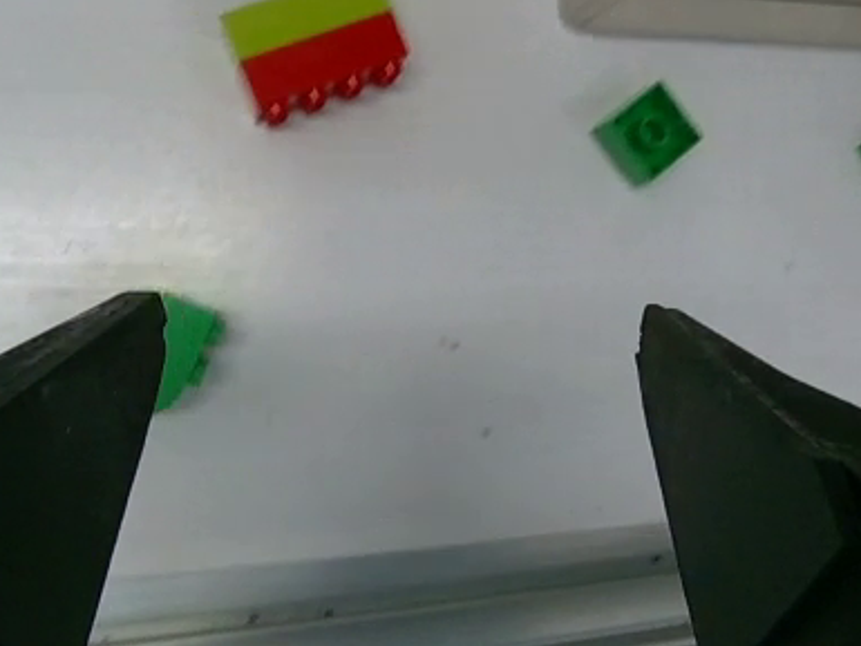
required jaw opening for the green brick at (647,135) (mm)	37
